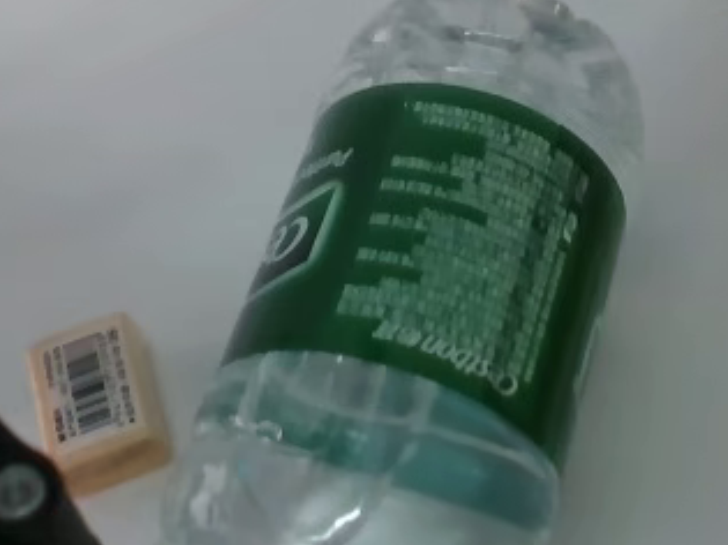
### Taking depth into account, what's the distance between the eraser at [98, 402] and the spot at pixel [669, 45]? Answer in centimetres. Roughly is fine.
A string stretched from the eraser at [98, 402] to the spot at pixel [669, 45] would measure 14 centimetres.

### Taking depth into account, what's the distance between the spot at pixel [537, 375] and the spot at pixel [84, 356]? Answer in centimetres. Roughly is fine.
A string stretched from the spot at pixel [537, 375] to the spot at pixel [84, 356] would measure 10 centimetres.

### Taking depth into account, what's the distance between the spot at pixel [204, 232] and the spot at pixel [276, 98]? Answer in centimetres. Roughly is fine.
A string stretched from the spot at pixel [204, 232] to the spot at pixel [276, 98] would measure 4 centimetres.

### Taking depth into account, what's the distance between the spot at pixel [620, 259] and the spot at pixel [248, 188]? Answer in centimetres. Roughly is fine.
A string stretched from the spot at pixel [620, 259] to the spot at pixel [248, 188] would measure 8 centimetres.

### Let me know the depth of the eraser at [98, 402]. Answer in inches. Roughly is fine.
Seen from the camera, the eraser at [98, 402] lies at a depth of 11 inches.

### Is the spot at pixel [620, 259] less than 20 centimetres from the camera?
No.

